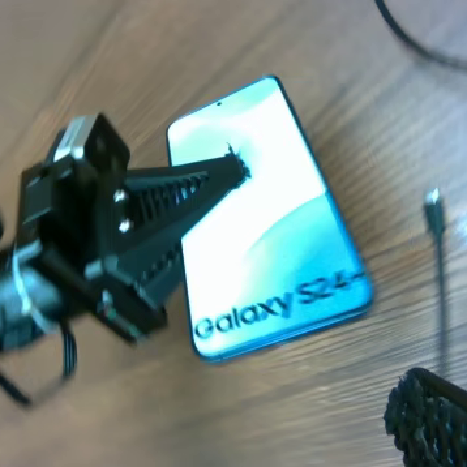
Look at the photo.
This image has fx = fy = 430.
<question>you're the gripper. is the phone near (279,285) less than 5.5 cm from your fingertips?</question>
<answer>No</answer>
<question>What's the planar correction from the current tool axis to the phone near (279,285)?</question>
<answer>Right: 3.4 cm and down: 2.2 cm</answer>
